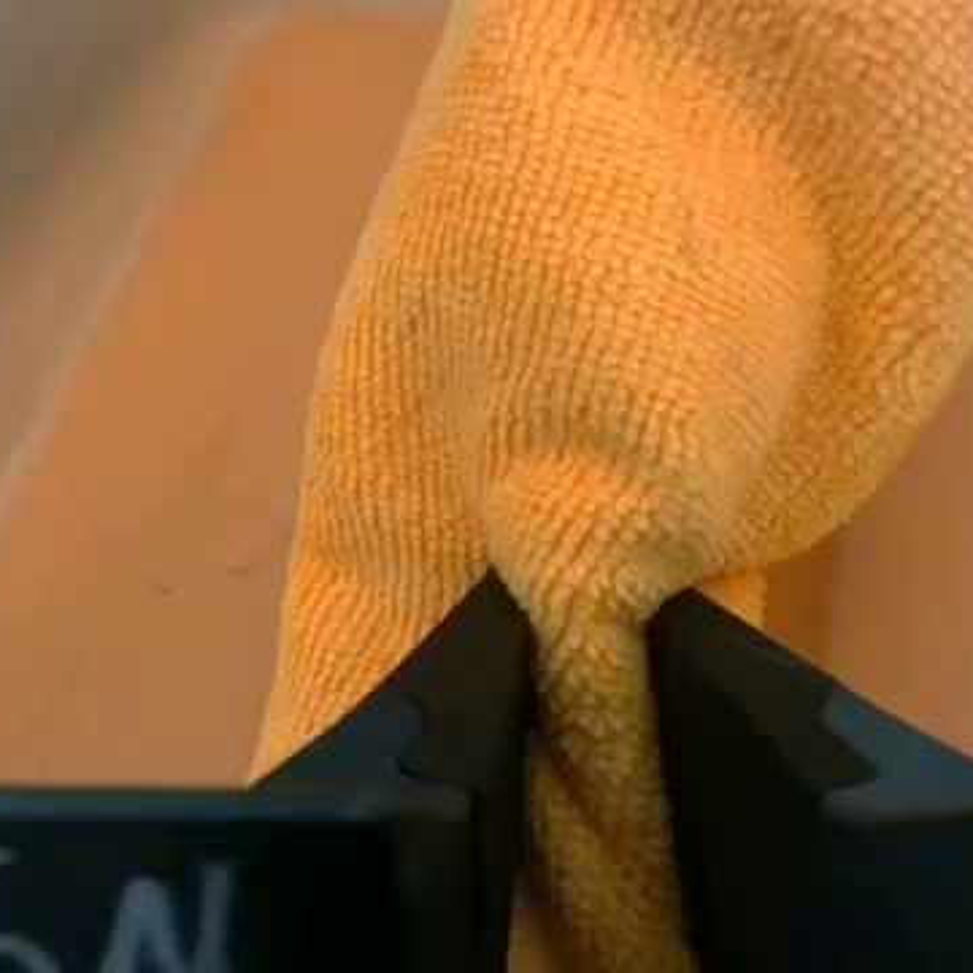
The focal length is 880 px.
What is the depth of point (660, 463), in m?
0.091
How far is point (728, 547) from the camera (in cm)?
10.3
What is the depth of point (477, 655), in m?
0.087
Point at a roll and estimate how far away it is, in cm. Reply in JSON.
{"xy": [574, 636], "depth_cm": 9.1}
